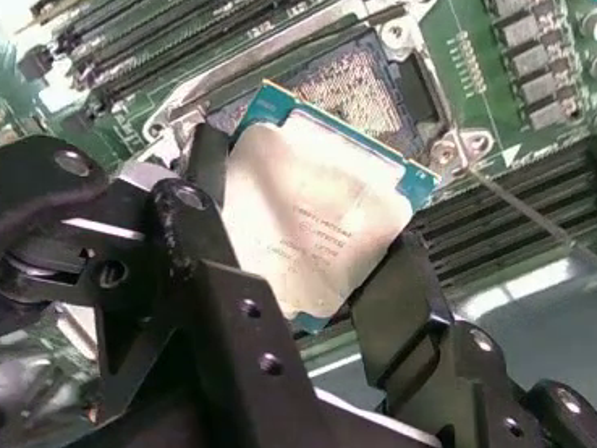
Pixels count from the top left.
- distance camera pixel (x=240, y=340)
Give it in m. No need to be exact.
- It's roughly 0.08 meters from the lens.
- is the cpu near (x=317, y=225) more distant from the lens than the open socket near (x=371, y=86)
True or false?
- False
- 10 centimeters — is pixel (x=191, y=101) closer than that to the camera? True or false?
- False
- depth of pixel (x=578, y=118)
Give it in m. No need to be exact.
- It's about 0.22 meters away.
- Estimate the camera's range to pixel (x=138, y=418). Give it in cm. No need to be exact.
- Looks like 7 centimeters.
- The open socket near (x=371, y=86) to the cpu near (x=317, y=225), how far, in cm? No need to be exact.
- Around 8 centimeters.
